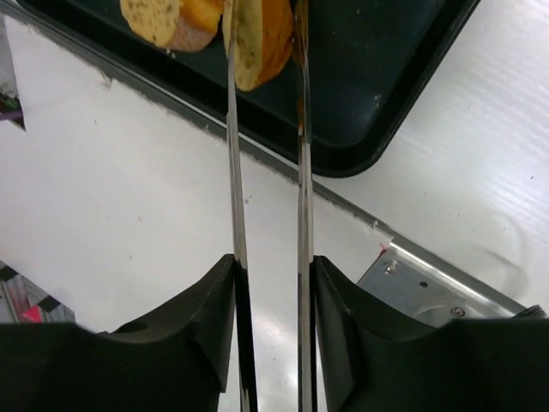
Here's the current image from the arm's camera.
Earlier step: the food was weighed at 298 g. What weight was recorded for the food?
298 g.
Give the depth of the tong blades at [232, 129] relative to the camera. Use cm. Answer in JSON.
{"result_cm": 25.9}
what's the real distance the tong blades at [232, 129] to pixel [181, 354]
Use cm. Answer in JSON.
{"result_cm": 21.8}
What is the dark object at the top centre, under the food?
A black tray.
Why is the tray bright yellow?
The tray isn't yellow; it's black.
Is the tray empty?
No, it isn't.
